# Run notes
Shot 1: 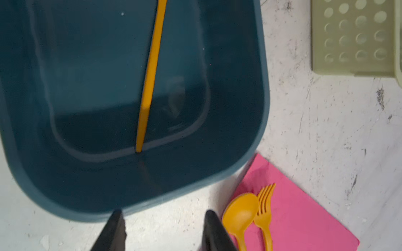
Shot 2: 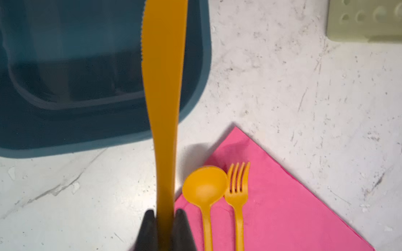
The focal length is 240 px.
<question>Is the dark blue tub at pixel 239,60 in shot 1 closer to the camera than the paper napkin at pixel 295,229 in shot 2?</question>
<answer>yes</answer>
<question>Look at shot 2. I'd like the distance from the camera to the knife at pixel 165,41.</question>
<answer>approx. 76 mm</answer>
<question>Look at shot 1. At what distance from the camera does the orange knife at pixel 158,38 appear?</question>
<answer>approx. 195 mm</answer>
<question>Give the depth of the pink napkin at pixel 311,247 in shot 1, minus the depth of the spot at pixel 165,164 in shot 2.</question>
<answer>233 mm</answer>
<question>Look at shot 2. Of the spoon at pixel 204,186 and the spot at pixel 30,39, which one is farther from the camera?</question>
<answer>the spoon at pixel 204,186</answer>
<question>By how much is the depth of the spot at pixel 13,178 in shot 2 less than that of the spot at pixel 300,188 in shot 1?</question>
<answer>98 mm</answer>
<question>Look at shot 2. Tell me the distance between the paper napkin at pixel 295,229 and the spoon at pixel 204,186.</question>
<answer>approx. 108 mm</answer>
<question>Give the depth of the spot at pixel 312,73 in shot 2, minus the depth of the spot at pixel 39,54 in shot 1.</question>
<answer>79 mm</answer>
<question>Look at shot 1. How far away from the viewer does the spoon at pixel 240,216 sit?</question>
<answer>approx. 254 mm</answer>
